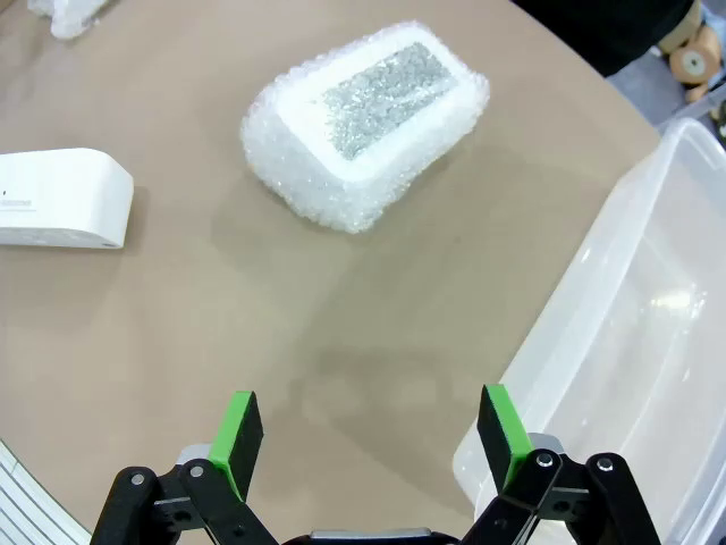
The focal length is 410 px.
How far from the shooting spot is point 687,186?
0.263 m

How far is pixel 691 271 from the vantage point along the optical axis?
315mm

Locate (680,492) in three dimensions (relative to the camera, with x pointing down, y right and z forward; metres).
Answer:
(0.166, 0.250, 0.225)

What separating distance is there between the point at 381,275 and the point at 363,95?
115 millimetres

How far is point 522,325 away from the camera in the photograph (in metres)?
0.283

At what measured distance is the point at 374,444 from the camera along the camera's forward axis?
256mm

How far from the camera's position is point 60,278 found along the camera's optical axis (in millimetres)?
237

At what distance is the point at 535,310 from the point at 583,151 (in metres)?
0.155

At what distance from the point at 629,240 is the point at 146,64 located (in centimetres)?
36.3

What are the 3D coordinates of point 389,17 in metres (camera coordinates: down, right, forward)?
(-0.228, 0.023, 0.306)

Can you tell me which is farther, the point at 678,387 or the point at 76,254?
the point at 678,387

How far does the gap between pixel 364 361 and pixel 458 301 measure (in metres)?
0.076

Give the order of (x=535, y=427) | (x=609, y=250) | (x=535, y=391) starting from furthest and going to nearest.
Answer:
1. (x=609, y=250)
2. (x=535, y=391)
3. (x=535, y=427)

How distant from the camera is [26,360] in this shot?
0.224 metres

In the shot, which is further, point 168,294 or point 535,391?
point 168,294

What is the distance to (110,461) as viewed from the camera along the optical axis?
226 mm

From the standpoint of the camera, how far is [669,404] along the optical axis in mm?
293
